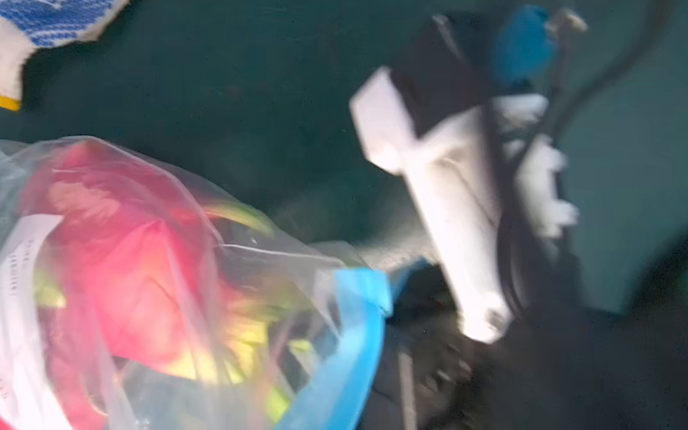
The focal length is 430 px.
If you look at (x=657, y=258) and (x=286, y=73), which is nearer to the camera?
(x=286, y=73)

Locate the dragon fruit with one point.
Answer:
[132,265]

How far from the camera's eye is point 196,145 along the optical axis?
27.2 cm

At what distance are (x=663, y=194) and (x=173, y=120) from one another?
0.322m

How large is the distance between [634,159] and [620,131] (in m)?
0.020

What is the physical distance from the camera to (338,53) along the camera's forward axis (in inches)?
10.81

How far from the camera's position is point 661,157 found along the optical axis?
318 millimetres

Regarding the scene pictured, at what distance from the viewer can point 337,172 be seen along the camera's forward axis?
0.290m

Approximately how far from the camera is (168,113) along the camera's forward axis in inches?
10.44

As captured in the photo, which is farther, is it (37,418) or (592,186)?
(592,186)

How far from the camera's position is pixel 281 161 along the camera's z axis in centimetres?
28.3

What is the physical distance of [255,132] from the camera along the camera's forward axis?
276mm

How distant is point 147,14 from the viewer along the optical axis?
0.822 ft

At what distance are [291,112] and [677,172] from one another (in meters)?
0.250

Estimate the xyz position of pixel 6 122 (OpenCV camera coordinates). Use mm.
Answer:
(-227, -58, 249)

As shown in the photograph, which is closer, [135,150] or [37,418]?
[37,418]

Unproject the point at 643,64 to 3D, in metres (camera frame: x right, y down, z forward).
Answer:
(0.178, -0.088, 0.304)
